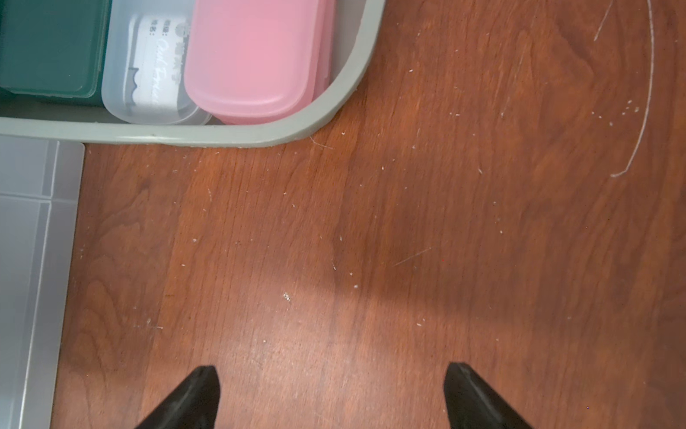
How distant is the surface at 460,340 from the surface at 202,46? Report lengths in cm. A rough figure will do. About 22cm
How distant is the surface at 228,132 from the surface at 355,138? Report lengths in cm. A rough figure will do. About 9cm
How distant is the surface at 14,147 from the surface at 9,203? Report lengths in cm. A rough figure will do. About 4cm
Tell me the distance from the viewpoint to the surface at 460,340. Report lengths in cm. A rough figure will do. About 18cm
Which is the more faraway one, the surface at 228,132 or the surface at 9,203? The surface at 9,203
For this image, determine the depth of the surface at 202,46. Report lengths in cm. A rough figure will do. About 16cm
